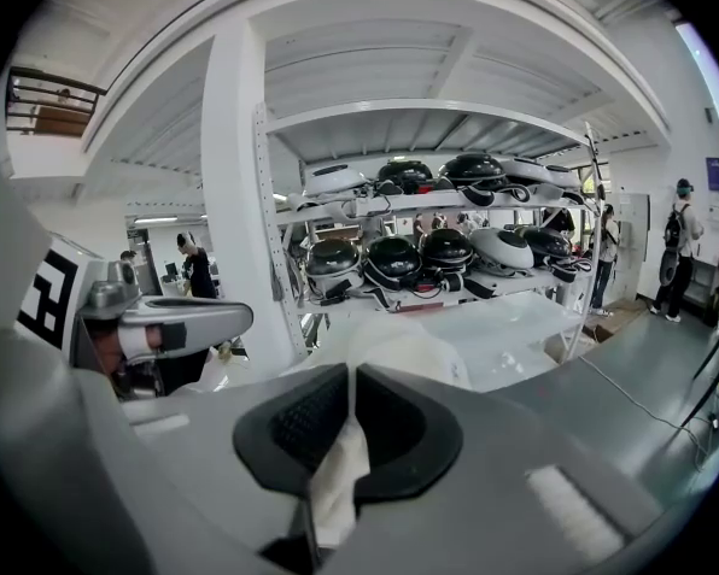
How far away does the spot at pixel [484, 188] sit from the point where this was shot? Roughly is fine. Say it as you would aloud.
Six hundred twenty-six millimetres
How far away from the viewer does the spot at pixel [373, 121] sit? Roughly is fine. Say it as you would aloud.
Six hundred fifty-eight millimetres
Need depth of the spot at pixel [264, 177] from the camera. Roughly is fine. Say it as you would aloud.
Six hundred thirty-nine millimetres
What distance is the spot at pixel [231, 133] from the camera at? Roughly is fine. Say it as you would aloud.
Four hundred eighty-eight millimetres
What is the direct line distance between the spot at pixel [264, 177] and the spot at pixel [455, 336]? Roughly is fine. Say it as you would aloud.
One thousand three hundred twenty-eight millimetres
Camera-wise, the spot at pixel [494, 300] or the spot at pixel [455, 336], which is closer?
The spot at pixel [455, 336]
